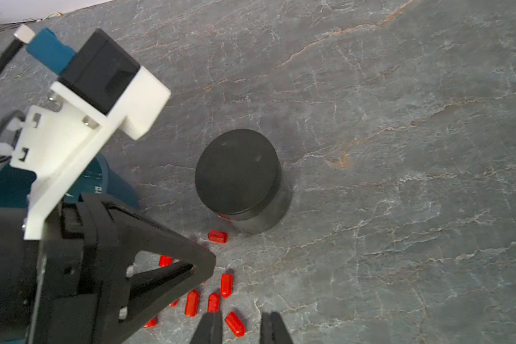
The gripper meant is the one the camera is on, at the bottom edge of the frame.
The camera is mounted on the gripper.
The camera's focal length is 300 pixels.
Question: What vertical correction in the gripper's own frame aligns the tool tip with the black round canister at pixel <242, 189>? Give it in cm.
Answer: down by 3.1

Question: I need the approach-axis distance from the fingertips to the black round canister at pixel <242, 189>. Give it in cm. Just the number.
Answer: 13.0

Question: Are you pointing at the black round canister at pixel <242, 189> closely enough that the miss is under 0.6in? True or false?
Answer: false

